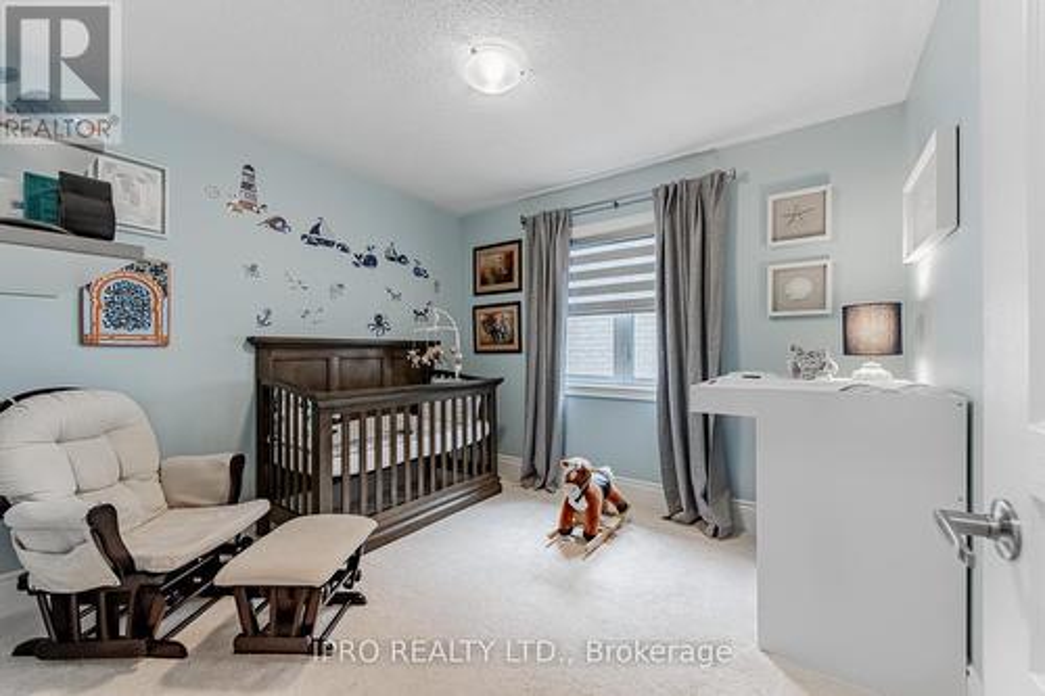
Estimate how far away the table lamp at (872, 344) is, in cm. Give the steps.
Endpoints: (872, 302), (872, 380)
Physical size ≈ 33.1 cm
Apparent size = 380 - 302 = 78 px
Focal length ≈ 450 px
Depth = focal length * physical size / apparent size = 450 * 33.1 / 78 = 191.0 cm
